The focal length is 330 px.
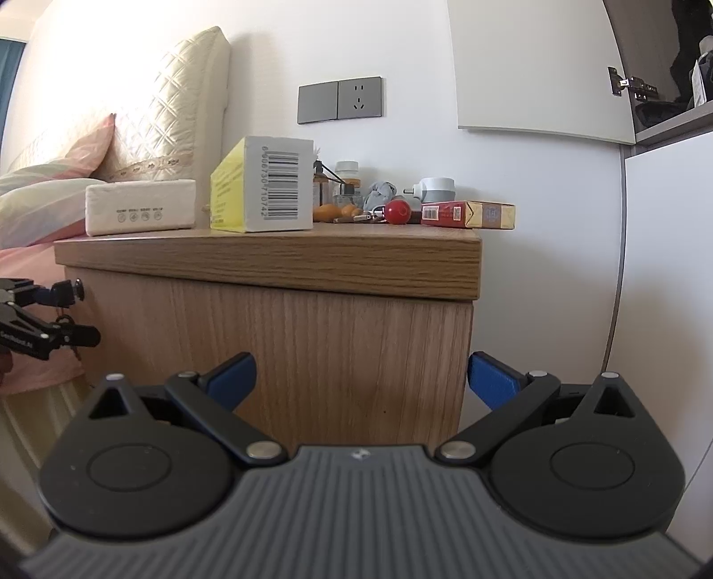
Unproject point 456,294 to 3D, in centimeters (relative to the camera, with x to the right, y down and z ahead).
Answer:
(3.9, 0.8, 13.1)

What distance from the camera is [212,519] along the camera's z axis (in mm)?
36

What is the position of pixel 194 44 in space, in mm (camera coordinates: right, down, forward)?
(-382, -527, 546)

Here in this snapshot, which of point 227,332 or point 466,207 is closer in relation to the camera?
point 227,332

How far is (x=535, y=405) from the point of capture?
0.228ft

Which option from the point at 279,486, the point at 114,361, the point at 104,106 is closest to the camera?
the point at 279,486

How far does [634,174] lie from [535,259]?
259 mm

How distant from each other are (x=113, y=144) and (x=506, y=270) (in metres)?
0.93

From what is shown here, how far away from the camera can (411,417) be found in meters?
0.15

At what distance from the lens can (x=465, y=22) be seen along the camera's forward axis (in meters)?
0.47

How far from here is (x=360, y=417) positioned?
0.16 m

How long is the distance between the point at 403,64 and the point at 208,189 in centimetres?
47.2

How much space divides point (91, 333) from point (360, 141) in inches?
21.33

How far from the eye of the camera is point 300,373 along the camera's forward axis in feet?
0.55

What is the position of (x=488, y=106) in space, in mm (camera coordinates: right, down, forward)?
(222, -299, 501)

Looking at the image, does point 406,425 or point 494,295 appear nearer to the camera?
point 406,425

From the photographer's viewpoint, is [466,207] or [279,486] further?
[466,207]

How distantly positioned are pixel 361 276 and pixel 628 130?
0.62 m

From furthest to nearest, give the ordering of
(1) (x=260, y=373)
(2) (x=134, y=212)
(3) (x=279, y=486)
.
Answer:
(2) (x=134, y=212) → (1) (x=260, y=373) → (3) (x=279, y=486)

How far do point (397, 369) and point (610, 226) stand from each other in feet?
1.90

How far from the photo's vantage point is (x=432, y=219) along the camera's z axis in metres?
0.30

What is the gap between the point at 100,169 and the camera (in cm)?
59.4

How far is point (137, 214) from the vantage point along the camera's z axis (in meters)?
0.30
